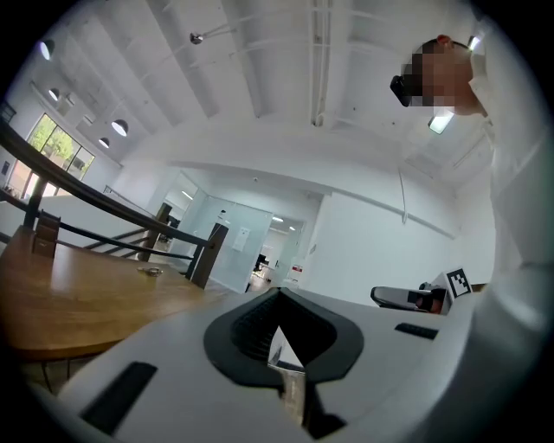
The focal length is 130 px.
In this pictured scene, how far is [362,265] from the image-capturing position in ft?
4.36

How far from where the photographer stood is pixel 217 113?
2483 mm

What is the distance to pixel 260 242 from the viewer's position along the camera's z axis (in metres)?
3.63

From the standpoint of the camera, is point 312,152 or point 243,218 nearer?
point 312,152

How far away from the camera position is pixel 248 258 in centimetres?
355.3

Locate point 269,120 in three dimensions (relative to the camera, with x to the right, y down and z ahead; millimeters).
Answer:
(-160, -2040, 2172)

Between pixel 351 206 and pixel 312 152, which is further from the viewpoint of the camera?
pixel 312 152

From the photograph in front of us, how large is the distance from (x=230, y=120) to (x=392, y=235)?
3.65 metres

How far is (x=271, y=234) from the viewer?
212.04 inches

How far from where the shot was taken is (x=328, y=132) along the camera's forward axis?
75.07 inches

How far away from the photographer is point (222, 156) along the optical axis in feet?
6.56

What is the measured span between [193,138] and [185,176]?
123.5 centimetres

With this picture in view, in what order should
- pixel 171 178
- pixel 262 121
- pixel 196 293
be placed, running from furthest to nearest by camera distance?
1. pixel 171 178
2. pixel 262 121
3. pixel 196 293

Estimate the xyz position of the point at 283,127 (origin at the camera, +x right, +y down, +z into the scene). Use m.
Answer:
(0.103, -1.759, 2.057)

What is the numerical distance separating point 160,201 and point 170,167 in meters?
0.90

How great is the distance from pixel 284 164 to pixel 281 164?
1.48 inches

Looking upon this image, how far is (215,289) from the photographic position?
289.2 cm
